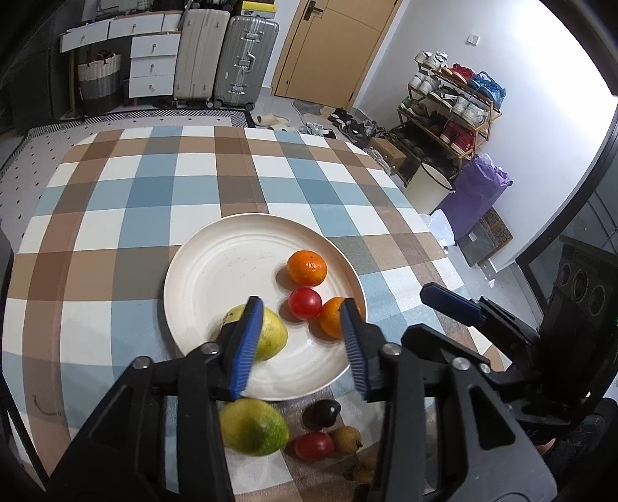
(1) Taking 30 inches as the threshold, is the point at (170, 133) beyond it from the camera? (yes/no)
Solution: no
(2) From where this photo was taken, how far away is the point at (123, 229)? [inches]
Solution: around 8.8 inches
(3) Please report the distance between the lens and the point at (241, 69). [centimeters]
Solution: around 127.4 centimeters
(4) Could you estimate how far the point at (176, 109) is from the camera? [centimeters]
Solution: around 130.1 centimeters
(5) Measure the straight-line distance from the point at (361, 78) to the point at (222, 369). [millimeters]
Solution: around 2832 millimeters
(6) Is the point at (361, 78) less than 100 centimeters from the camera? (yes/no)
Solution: no
